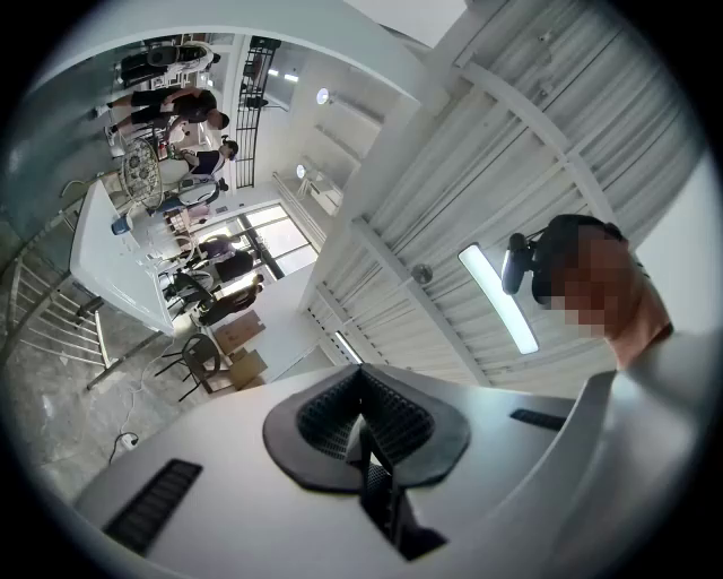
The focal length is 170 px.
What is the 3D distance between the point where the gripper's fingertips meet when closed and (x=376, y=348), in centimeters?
360.4

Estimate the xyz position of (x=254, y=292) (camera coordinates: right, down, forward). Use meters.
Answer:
(-2.334, 0.167, 3.435)

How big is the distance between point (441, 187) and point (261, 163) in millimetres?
7545

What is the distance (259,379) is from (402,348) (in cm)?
373.8

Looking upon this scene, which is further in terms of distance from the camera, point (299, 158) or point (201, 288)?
point (299, 158)

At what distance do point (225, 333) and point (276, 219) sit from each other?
487.7 centimetres

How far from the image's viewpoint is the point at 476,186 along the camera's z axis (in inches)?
45.03

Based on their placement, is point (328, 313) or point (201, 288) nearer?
point (201, 288)

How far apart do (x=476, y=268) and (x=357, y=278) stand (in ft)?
6.174

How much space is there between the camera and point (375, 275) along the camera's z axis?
2465mm

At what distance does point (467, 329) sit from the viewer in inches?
72.04

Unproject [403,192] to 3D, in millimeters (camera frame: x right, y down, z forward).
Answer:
(454, -951, 1603)

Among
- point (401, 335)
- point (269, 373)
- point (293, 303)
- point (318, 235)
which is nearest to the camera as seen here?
point (401, 335)

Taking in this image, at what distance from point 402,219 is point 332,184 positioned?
481.0 centimetres

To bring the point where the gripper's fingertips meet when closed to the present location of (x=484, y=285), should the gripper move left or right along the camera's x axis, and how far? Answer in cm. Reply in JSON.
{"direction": "right", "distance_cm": 94.4}

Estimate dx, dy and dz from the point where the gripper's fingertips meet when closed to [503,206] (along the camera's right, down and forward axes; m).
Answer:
(1.167, -0.697, 0.967)

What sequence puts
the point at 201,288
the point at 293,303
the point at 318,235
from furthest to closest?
1. the point at 318,235
2. the point at 293,303
3. the point at 201,288

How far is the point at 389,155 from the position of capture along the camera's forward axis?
1.309 metres

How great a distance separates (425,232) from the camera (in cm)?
166.3

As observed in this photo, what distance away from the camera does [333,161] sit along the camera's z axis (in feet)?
18.901

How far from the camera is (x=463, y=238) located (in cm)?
143.3

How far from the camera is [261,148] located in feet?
16.306

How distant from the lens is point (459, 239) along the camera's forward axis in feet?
4.805

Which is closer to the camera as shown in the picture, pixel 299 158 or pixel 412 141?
pixel 412 141

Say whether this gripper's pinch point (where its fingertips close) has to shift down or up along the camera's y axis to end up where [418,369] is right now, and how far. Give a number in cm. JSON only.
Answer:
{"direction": "down", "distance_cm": 149.1}

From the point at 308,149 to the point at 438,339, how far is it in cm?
836.8

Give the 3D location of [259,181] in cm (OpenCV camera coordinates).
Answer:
(-442.8, -456.0, 618.7)
